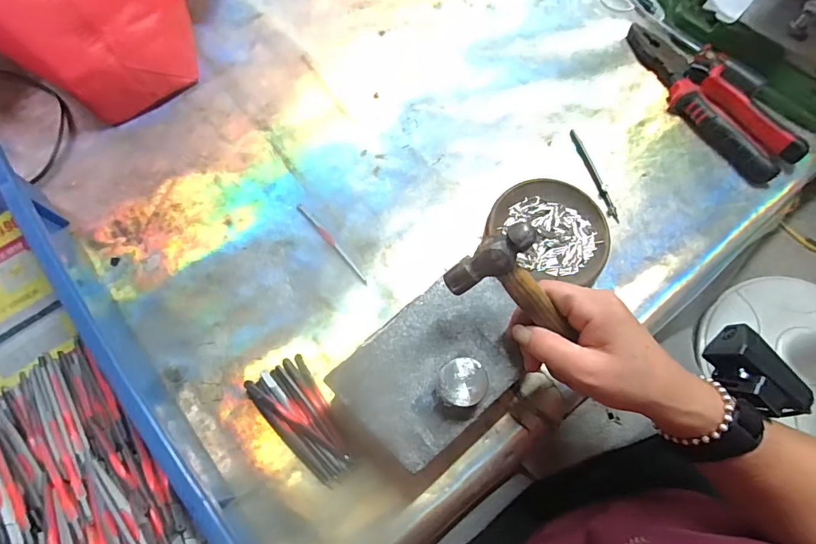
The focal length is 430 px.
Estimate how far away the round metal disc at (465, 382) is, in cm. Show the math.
Edges: (437, 382), (488, 382)
True span across the view ~ 3.7 cm
Span in the image = 488 - 437 = 51 px
Distance = focal length * true span / span in the image = 430 * 3.7 / 51 = 31.2 cm
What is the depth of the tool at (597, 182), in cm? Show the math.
Edges: (571, 129), (616, 222)
True span across the view ~ 10.3 cm
Span in the image = sqrt((616 - 571)**2 + (222 - 129)**2) = 103 px
Distance = focal length * true span / span in the image = 430 * 10.3 / 103 = 43.0 cm
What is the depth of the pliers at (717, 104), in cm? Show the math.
Edges: (633, 23), (783, 170)
True span across the view ~ 21.7 cm
Span in the image = sqrt((783 - 633)**2 + (170 - 23)**2) = 210 px
Distance = focal length * true span / span in the image = 430 * 21.7 / 210 = 44.4 cm
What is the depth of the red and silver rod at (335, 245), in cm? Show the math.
Edges: (297, 205), (368, 283)
True span across the view ~ 9.9 cm
Span in the image = sqrt((368 - 297)**2 + (283 - 205)**2) = 105 px
Distance = focal length * true span / span in the image = 430 * 9.9 / 105 = 40.5 cm
